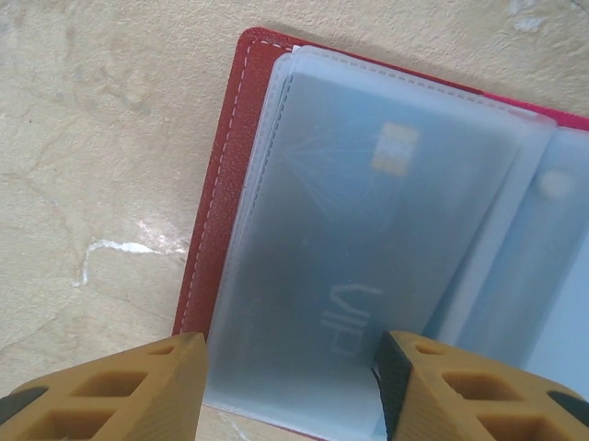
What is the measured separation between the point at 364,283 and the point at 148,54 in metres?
0.08

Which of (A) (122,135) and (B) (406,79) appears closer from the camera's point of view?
(B) (406,79)

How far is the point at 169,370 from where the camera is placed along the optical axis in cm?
7.1

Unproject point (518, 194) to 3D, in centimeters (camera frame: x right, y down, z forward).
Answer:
(5.2, -0.5, 8.2)

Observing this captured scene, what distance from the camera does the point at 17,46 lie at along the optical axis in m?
0.10

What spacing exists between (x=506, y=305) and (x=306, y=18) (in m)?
0.09

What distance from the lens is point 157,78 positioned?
0.314ft

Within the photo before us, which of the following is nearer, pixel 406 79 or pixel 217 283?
pixel 406 79

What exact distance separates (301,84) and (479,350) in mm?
78

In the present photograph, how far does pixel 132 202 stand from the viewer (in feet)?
0.34

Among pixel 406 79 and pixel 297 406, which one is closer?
pixel 406 79

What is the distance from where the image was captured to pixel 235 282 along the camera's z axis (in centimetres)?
9.2

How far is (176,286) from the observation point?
4.21 inches

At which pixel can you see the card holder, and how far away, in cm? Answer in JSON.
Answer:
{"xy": [210, 239], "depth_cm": 9.9}

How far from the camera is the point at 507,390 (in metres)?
0.07

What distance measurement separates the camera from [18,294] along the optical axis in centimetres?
11.6

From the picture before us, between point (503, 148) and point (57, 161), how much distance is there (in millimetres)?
118

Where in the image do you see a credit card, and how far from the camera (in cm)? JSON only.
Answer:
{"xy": [368, 230], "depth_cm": 8.7}

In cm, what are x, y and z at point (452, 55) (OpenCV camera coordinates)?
(3.8, -3.8, 8.5)
